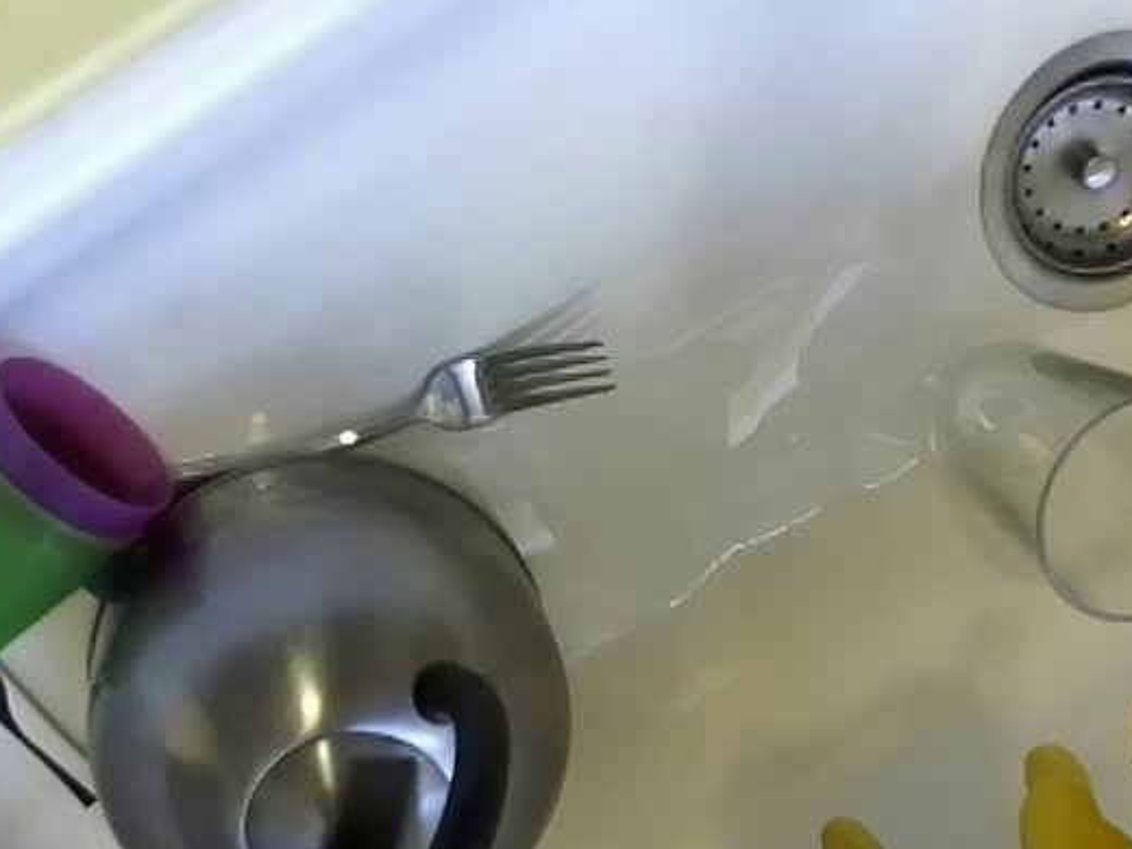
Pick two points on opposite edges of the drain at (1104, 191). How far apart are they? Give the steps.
True span ~ 11.0 cm
Edge pixels: (1104, 35), (1104, 308)
Span in the image = 308 - 35 = 273 px
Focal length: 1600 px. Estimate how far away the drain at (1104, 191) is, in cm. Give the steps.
Depth = focal length * true span / span in the image = 1600 * 11.0 / 273 = 64.5 cm
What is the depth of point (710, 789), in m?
0.743
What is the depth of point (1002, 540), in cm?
71.9
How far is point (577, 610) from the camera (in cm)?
69.7
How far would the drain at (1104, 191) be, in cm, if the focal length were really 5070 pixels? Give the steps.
Depth = focal length * true span / span in the image = 5070 * 11.0 / 273 = 204.3 cm
